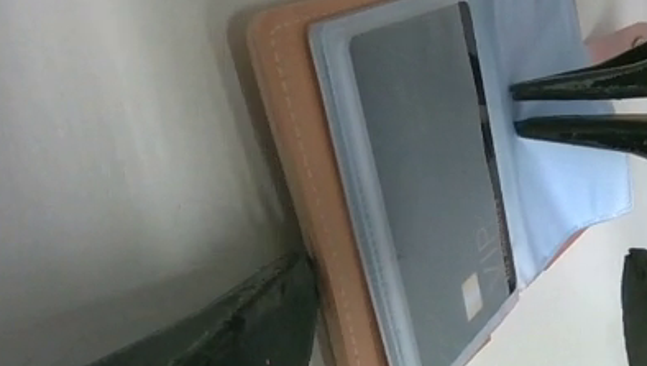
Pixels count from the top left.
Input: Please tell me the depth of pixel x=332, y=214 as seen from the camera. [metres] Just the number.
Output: 0.151
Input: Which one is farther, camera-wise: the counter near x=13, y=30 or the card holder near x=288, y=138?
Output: card holder
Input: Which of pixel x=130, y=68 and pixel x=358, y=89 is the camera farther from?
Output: pixel x=358, y=89
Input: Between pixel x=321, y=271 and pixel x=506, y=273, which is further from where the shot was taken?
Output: pixel x=506, y=273
